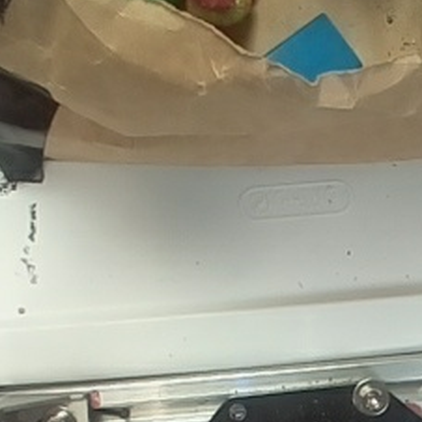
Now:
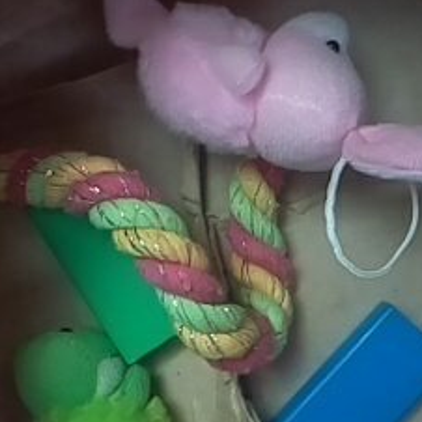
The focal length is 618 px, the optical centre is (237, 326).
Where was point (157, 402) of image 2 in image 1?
hidden
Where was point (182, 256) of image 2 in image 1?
out of view
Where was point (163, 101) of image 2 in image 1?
out of view
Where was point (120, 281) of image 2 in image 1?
out of view
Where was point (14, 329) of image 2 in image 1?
out of view
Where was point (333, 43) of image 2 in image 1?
out of view
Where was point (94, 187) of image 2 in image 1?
out of view
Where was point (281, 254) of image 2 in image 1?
out of view
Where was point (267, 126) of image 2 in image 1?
out of view
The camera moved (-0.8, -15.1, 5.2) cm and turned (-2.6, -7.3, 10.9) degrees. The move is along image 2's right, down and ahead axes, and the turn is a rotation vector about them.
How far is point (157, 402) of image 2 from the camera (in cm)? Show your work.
Same point in image 1: hidden, so can't triangulate
Depth by eye ≈ 20.8 cm
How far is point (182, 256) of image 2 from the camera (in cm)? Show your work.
Same point in image 1: out of view, so can't triangulate
Depth by eye ≈ 16.5 cm
